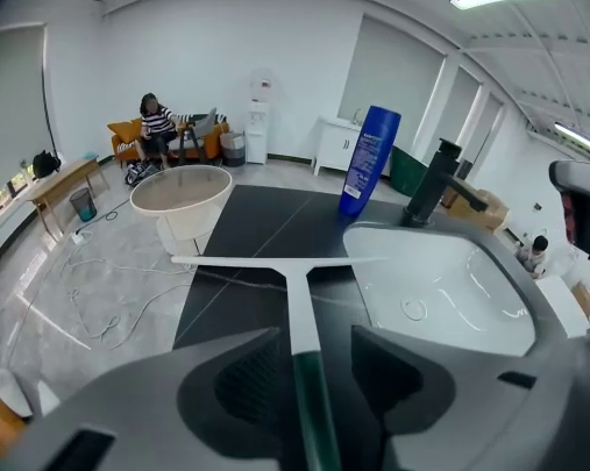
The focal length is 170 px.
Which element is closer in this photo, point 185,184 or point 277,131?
point 185,184

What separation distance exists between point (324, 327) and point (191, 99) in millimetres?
3096

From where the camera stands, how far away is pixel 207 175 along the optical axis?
3.884 ft

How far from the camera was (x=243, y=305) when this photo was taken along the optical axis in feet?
0.49

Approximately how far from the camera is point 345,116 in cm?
227.5

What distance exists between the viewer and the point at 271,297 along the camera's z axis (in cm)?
15.9

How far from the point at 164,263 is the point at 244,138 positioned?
1876 millimetres

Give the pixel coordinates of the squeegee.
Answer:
(290, 286)

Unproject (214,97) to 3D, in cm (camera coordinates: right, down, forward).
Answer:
(-114.0, -189.9, 201.0)

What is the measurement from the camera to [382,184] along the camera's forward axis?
2.53 m

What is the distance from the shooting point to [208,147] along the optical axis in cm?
192.6

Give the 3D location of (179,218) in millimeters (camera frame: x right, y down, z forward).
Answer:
(-540, -85, 762)

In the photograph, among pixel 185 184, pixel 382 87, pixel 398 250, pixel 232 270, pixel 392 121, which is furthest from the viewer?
pixel 382 87

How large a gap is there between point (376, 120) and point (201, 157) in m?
1.89

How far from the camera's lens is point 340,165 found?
2.29 m

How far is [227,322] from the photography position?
13.6 centimetres

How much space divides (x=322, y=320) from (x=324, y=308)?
1.2cm

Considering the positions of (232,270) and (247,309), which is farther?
(232,270)
